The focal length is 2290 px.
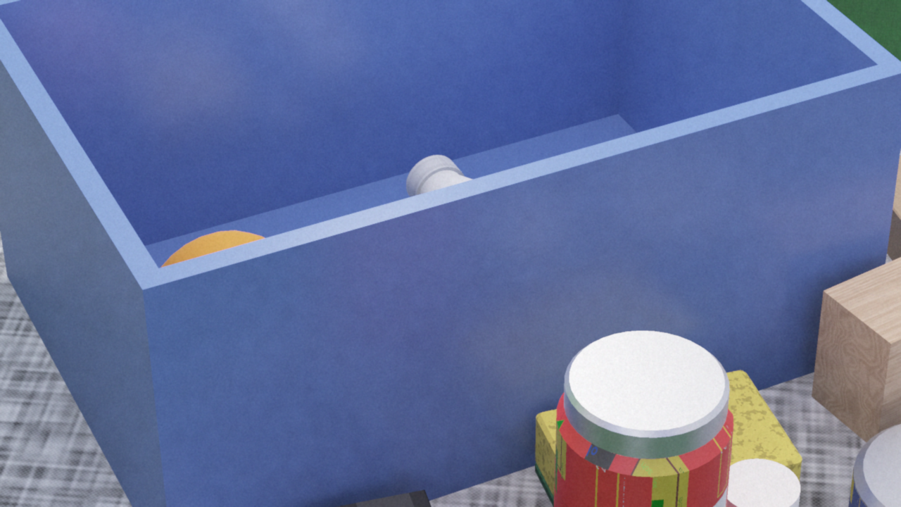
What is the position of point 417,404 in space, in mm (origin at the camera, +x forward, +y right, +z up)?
(1048, -15, -69)

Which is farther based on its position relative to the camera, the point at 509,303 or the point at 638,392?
the point at 509,303

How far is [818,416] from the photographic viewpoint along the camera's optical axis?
1133 mm

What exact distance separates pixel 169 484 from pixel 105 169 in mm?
255

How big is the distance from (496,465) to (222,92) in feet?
0.866

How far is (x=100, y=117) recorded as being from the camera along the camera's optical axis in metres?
1.188

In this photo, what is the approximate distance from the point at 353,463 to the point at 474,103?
0.310 meters

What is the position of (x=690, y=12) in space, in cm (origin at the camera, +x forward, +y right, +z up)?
(123.3, 12.9, 13.0)

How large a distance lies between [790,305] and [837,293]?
2.9 centimetres

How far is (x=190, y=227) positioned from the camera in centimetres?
125.3

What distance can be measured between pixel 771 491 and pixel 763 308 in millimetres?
136

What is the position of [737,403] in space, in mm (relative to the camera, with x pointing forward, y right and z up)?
(1086, 136, -71)

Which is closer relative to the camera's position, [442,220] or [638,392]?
[638,392]

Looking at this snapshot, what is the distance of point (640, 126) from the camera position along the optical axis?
1.326m

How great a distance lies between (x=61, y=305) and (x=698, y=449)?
35.6cm

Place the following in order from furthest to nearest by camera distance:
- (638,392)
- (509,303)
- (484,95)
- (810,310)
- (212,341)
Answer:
(484,95), (810,310), (509,303), (212,341), (638,392)

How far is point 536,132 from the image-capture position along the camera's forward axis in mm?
1328

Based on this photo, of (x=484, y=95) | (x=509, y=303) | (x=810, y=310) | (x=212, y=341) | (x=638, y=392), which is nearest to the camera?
(x=638, y=392)

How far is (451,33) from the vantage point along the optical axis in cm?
126.0

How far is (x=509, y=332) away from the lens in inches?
41.28

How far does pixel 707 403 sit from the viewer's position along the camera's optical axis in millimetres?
906

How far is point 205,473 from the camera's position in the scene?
1.013m

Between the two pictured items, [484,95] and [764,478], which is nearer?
[764,478]
